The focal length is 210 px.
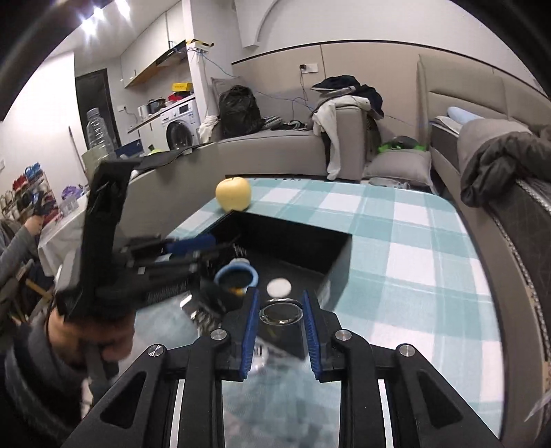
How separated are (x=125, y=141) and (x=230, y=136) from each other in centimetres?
217.0

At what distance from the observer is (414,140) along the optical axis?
1264 millimetres

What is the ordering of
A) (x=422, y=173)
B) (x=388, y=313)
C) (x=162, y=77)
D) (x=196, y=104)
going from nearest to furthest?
1. (x=388, y=313)
2. (x=422, y=173)
3. (x=196, y=104)
4. (x=162, y=77)

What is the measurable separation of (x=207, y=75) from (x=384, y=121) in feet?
5.52

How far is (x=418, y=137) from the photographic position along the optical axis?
1.41 meters

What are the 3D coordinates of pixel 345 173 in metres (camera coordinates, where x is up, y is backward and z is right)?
(0.422, -1.291, 0.415)

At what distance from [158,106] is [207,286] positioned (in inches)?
112.57

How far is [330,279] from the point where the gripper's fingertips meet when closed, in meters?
0.06

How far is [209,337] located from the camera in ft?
0.25

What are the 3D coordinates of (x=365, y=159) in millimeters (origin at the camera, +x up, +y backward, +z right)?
(563, -1348, 592)

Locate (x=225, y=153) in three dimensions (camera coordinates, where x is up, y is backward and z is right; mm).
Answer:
(677, -1543, -444)

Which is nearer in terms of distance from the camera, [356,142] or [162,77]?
[356,142]

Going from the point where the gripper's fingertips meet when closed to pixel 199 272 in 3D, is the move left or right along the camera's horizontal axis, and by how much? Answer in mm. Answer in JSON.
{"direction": "left", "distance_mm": 66}

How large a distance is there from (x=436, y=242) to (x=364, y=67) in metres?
1.86

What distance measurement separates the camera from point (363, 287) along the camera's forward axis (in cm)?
24.1

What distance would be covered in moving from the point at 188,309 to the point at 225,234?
0.12 metres

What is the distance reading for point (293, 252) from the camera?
272 mm

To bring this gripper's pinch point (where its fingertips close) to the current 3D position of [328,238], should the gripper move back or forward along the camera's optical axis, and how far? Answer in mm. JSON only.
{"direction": "forward", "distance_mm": 100}

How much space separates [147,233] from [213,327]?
1.117ft

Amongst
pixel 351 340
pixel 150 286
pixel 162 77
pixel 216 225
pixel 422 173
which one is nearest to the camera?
pixel 351 340

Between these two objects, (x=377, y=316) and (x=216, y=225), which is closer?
(x=377, y=316)

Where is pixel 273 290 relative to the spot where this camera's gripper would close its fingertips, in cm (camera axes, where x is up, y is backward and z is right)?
(-2.6, -12.5, -1.1)

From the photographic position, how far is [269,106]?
5.505 ft

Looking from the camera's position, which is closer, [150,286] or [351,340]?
[351,340]

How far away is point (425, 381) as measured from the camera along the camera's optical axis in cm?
4.7

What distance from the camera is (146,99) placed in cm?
230.3

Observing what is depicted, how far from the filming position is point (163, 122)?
1874mm
